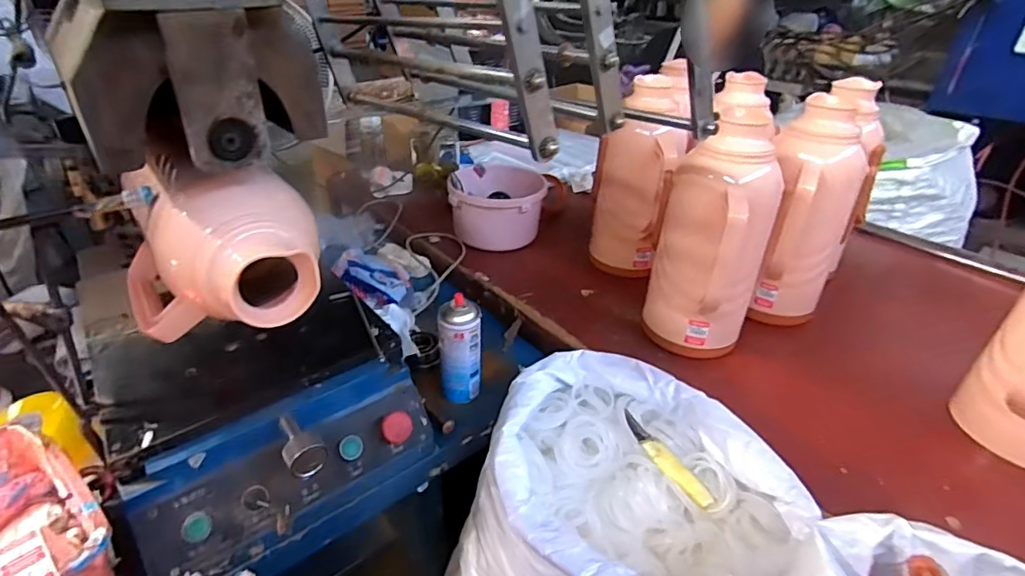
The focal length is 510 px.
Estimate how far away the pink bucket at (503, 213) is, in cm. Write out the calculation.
Edges: (446, 189), (548, 189)
True size ≈ 21.5 cm
Size in the image = 548 − 446 = 102 px
Depth = focal length × true size / size in the image = 510 × 21.5 / 102 = 107.5 cm
